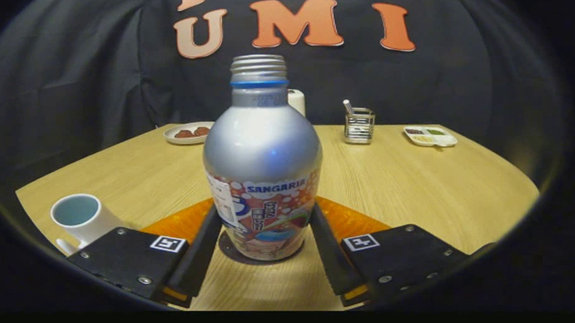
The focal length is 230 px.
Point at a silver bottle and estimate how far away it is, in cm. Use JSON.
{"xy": [262, 146], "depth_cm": 8.6}
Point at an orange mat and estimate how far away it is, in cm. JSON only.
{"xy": [354, 220], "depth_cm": 10.1}
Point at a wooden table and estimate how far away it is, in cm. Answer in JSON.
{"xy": [416, 183], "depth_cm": 26.2}
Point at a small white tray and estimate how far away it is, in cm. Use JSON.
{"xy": [429, 135], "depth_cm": 45.0}
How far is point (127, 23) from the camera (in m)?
0.906
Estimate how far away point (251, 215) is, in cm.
9.5
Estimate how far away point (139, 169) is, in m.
0.375
